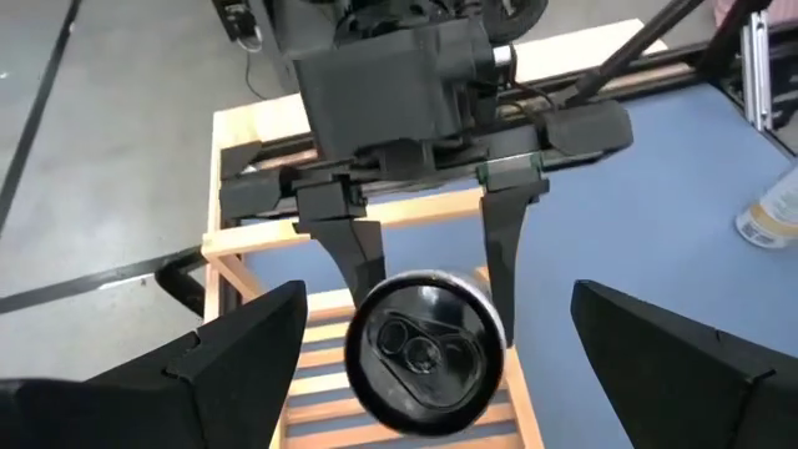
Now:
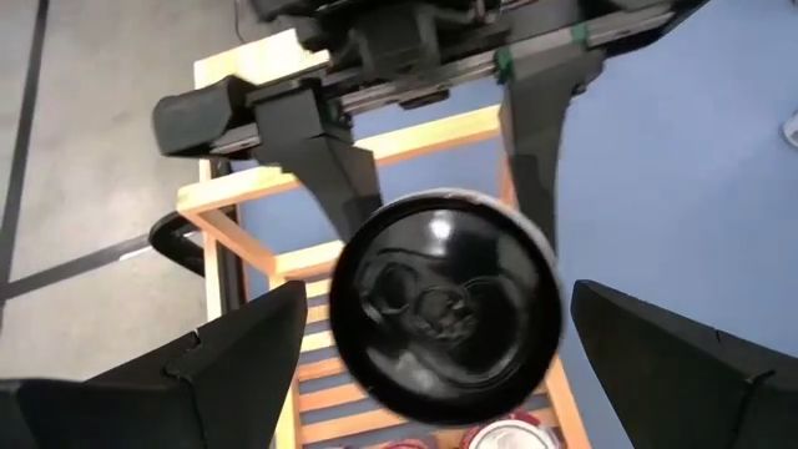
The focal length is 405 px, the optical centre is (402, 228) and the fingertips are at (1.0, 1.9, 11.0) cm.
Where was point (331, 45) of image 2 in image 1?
[358, 154]
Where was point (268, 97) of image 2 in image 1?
[308, 185]
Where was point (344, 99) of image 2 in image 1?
[363, 186]
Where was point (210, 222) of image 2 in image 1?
[225, 264]
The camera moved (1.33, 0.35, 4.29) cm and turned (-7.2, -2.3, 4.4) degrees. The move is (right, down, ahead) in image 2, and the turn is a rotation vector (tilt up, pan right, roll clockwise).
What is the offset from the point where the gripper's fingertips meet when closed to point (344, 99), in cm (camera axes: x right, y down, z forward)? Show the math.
In image 1: (363, 186)
Lens distortion: small
With the camera's turn undone = (363, 186) rotated by (7.2, 2.3, -4.4) degrees = (374, 136)
Shift in y = 136 - 99 = 37 px
Pixels from centre = 136 - 228 = -92 px
Depth = (focal length * move down - pixels from centre * move ahead) / shift = (405 * 0.35 - (-92) * 4.29) / 37 = (141.75 - (-394.68)) / 37 = 536.43 / 37 = 14.5 cm
Right of the camera = (x - centre x) * depth / focal length = (344 - 402) * 14.5 / 405 = -2.1 cm
Down from the camera = (y - centre y) * depth / focal length = (99 - 228) * 14.5 / 405 = -4.6 cm
From the fingertips = (right, down, depth) - fingertips = (-2.1, -4.6, 14.5) - (1.0, 1.9, 11.0) = (-3.1, -6.5, 3.5) cm
If I closed now, would that point be between the fingertips? no
